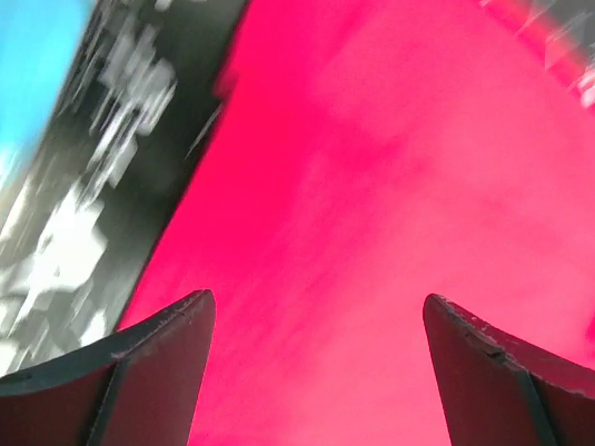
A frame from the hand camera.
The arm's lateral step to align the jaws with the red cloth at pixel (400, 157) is 4.9 cm to the right.
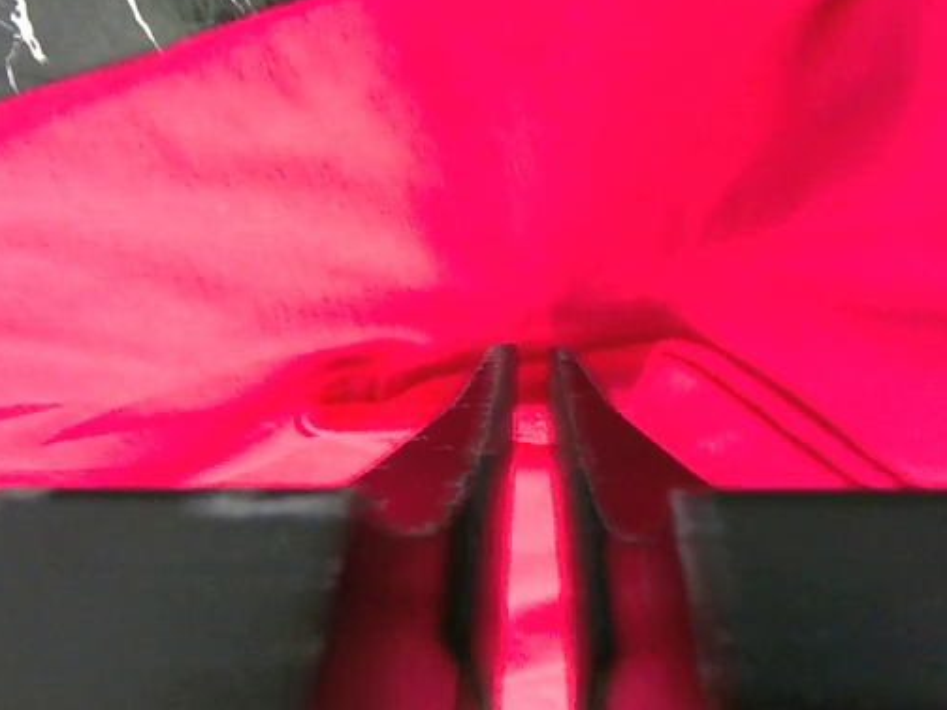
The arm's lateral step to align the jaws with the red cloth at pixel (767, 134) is 4.2 cm to the right.
